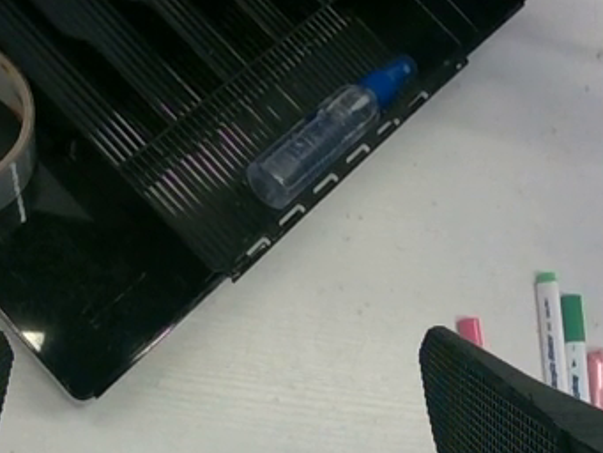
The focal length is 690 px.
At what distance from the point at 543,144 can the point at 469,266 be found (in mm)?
111

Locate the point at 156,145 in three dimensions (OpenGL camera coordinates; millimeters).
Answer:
(-82, 45, -386)

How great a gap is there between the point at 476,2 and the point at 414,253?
0.168 m

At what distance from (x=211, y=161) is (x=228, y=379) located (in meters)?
0.124

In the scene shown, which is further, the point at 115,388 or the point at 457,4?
the point at 457,4

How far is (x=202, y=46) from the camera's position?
0.419 metres

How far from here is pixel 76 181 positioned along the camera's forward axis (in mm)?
370

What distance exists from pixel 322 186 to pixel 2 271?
0.565 feet

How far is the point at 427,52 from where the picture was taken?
0.443 meters

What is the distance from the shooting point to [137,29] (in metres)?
0.408

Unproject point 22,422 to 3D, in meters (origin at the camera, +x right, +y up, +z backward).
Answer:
(-0.139, -0.097, -0.328)

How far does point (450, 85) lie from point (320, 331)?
0.196 m

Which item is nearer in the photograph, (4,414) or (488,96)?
(4,414)

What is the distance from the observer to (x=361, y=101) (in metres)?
0.409

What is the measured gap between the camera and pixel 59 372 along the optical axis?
33.9cm

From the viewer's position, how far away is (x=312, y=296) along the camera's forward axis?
398mm

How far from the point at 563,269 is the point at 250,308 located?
8.30 inches

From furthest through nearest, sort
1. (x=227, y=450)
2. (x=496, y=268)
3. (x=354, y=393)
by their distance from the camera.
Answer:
(x=496, y=268) → (x=354, y=393) → (x=227, y=450)

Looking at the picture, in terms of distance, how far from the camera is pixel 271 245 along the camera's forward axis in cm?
34.5

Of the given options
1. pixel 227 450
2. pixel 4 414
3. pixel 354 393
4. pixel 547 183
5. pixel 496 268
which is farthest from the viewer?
pixel 547 183

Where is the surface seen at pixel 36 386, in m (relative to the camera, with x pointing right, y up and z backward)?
(-0.134, -0.081, -0.335)

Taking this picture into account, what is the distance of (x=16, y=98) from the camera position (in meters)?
0.355

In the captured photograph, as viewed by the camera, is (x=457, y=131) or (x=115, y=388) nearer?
(x=115, y=388)
